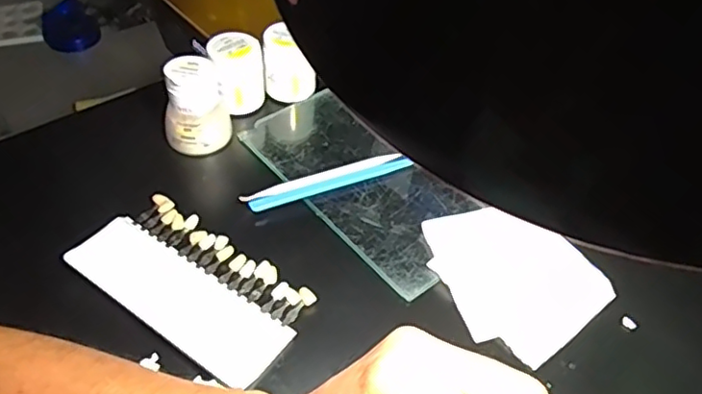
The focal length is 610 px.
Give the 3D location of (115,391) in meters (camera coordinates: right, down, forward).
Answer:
(-0.102, 0.085, 0.268)

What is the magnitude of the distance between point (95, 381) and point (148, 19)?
0.76 metres

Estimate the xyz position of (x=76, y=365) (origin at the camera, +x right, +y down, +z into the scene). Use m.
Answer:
(-0.126, 0.078, 0.282)

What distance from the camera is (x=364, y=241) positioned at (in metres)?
0.43

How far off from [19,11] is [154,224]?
666 mm

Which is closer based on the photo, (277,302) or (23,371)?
(23,371)

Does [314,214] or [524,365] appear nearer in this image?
[524,365]

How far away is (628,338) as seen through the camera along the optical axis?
39.0 cm

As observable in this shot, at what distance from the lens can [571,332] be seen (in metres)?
0.39

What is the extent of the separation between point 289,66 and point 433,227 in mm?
187

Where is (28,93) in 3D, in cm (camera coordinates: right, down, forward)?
(-49.3, -15.8, 93.8)

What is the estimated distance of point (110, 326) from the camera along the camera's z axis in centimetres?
36.7

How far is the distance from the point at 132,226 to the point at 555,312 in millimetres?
288

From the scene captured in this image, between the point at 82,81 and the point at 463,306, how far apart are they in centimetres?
77.7

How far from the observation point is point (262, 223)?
1.442ft

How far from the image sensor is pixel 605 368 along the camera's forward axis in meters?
0.38

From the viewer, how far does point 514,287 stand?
40.7 cm

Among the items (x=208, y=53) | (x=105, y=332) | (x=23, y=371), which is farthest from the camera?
(x=208, y=53)

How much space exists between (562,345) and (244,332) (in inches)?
7.73

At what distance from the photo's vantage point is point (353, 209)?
44.5 centimetres

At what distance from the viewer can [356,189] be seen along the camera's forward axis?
0.46 metres

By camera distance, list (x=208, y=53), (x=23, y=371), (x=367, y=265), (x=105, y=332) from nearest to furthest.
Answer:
1. (x=23, y=371)
2. (x=105, y=332)
3. (x=367, y=265)
4. (x=208, y=53)

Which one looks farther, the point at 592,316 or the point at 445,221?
the point at 445,221
